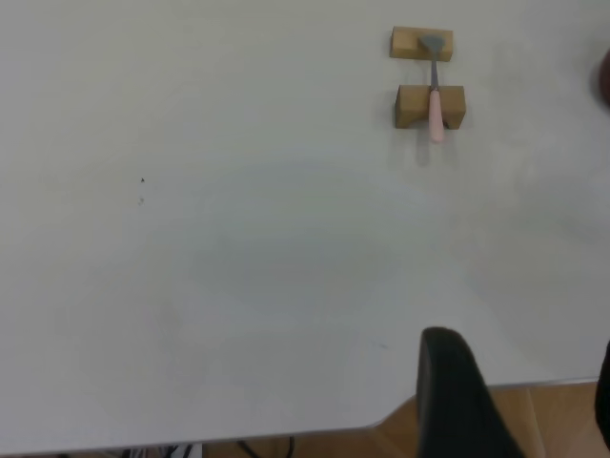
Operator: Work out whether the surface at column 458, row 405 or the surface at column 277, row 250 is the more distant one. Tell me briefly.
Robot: The surface at column 277, row 250 lies farther out.
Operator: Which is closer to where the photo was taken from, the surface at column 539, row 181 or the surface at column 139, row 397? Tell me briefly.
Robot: Closer: the surface at column 139, row 397
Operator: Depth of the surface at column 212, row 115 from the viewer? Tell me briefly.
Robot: About 557 mm from the camera.
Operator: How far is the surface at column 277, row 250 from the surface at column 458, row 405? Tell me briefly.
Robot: It comes to 408 mm.
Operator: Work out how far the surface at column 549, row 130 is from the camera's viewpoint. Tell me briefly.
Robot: Its depth is about 547 mm.
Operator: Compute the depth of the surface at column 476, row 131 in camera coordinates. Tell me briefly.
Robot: Roughly 547 mm from the viewpoint.
